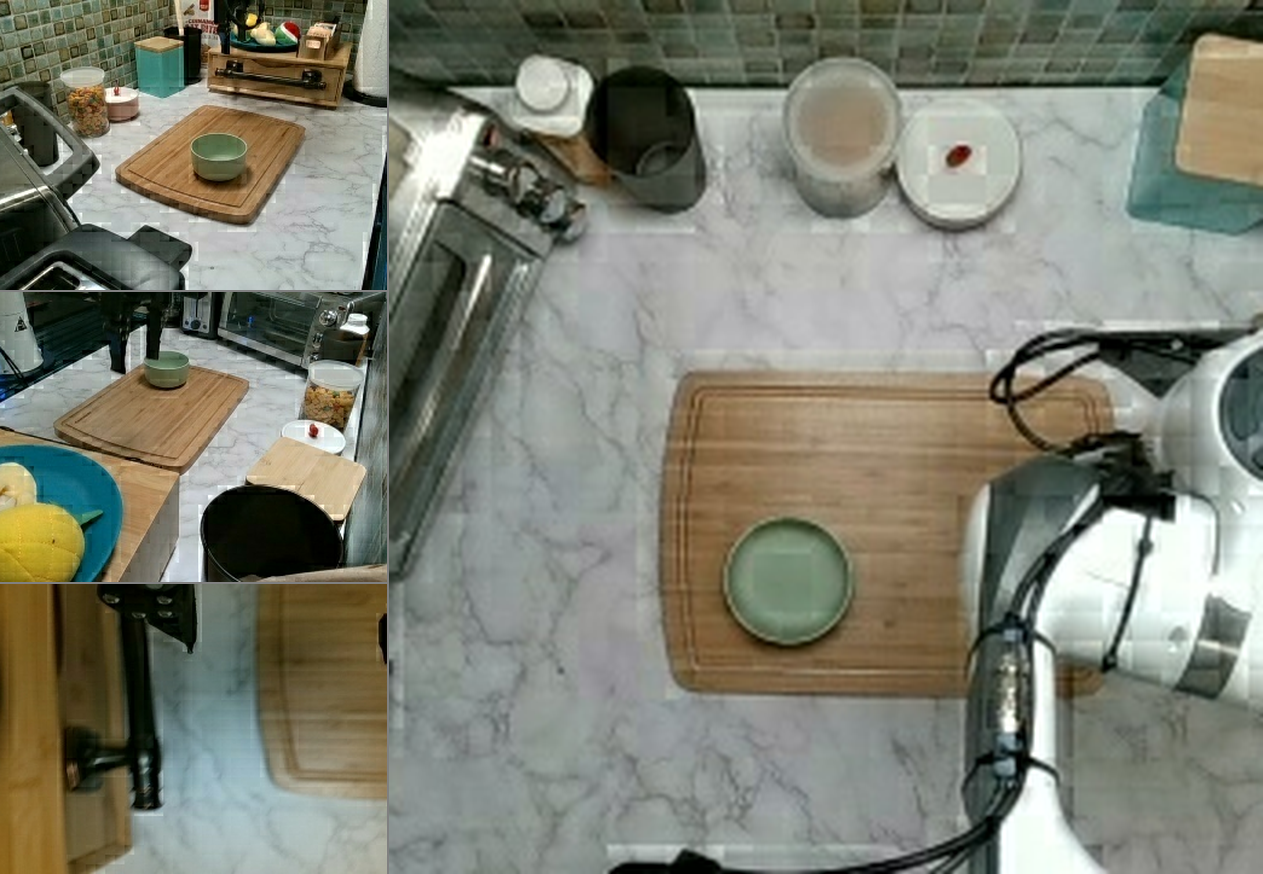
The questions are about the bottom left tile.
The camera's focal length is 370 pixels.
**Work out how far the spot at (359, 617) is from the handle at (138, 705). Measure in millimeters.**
Around 220 mm.

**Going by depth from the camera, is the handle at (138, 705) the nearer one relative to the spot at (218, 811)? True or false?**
true

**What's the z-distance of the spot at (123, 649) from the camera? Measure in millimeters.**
About 300 mm.

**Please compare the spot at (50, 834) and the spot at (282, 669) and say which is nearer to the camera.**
That would be the spot at (50, 834).

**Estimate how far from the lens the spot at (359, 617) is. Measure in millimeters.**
It's 339 mm away.

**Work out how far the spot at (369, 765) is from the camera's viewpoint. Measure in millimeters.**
324 mm from the camera.

